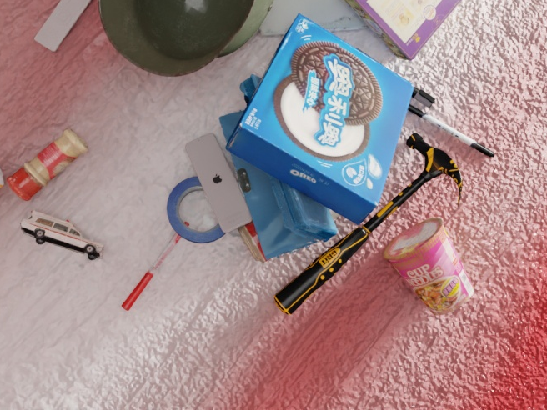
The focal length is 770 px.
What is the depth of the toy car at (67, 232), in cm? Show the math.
Edge pixels: (21, 222), (103, 248)
Real span ≈ 11.5 cm
Span in the image = √((103 - 21)² + (248 - 222)²) = 86 px
Depth = focal length × real span / span in the image = 770 × 11.5 / 86 = 103.0 cm
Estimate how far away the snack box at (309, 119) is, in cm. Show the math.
Edge pixels: (256, 88), (392, 164)
Real span ≈ 20.3 cm
Span in the image = √((392 - 256)² + (164 - 88)²) = 156 px
Depth = focal length × real span / span in the image = 770 × 20.3 / 156 = 100.2 cm
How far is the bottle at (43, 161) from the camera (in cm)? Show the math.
Edge pixels: (14, 193), (80, 137)
Real span ≈ 11.6 cm
Span in the image = √((80 - 14)² + (193 - 137)²) = 87 px
Depth = focal length × real span / span in the image = 770 × 11.6 / 87 = 102.7 cm
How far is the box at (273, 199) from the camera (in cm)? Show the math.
Edge pixels: (243, 81), (299, 249)
Real span ≈ 23.7 cm
Span in the image = √((299 - 243)² + (249 - 81)²) = 177 px
Depth = focal length × real span / span in the image = 770 × 23.7 / 177 = 103.1 cm
